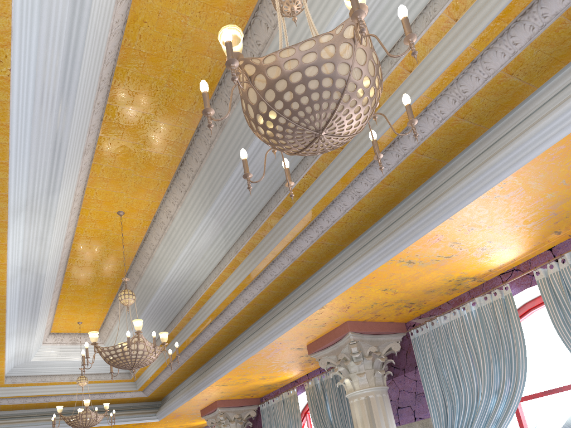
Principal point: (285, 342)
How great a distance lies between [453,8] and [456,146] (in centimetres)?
111

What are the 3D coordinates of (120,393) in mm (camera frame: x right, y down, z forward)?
(-3763, 1162, 10905)

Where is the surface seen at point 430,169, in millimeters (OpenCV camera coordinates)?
(1307, -1560, 4314)

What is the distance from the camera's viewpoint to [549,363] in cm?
564

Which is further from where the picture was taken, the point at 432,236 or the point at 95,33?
the point at 432,236

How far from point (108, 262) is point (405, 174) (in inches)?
189

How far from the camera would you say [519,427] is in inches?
235

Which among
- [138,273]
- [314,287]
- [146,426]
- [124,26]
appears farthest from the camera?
[146,426]

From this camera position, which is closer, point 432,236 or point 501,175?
point 501,175

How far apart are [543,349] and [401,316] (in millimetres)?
1784

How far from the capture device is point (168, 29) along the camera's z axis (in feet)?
12.6

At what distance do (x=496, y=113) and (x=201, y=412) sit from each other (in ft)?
28.9

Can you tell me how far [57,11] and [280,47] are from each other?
1767 millimetres

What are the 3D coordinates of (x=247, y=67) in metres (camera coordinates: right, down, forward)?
(-0.17, -1.22, 2.12)

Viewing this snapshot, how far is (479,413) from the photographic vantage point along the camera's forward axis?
5.65 meters

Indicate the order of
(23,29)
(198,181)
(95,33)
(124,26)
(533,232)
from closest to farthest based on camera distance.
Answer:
(23,29) < (95,33) < (124,26) < (533,232) < (198,181)

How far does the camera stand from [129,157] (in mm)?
5170

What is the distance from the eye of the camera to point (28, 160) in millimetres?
4228

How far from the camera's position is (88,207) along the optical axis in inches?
231

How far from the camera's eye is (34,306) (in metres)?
7.15

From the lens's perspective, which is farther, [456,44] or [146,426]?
[146,426]

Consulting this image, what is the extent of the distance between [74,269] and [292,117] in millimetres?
6050

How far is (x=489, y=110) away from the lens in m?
3.69
